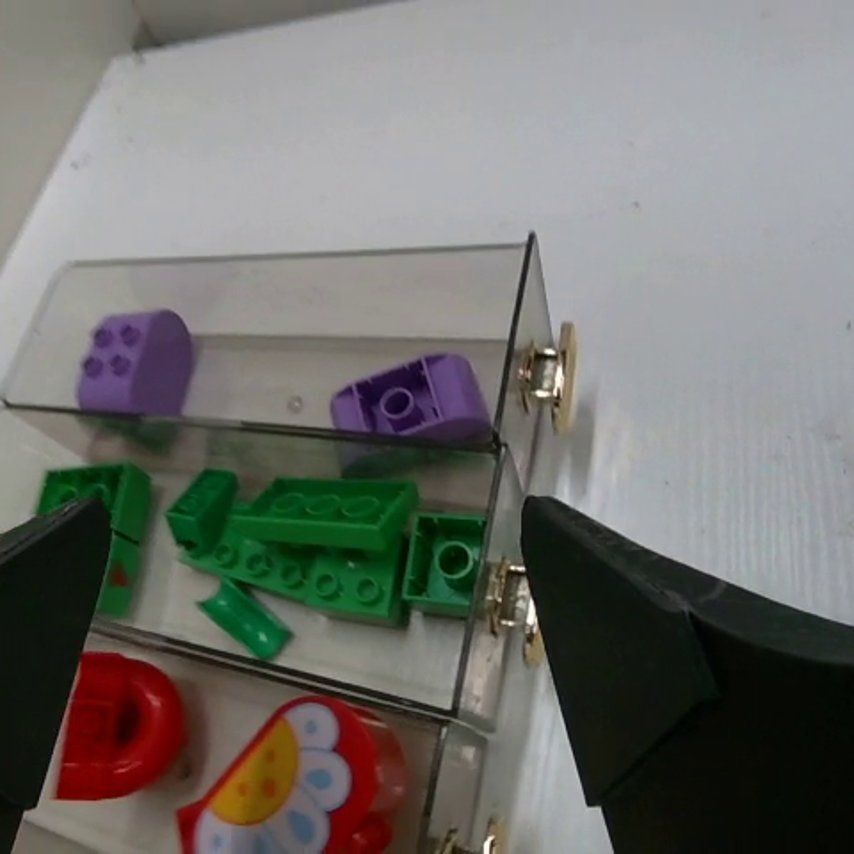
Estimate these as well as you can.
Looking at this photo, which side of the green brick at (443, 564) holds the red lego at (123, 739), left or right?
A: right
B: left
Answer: B: left
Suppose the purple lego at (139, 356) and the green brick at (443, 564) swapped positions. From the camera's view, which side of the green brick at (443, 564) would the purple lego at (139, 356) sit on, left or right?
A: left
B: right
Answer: B: right
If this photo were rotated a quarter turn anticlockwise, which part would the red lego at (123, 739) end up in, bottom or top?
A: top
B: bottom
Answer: B: bottom
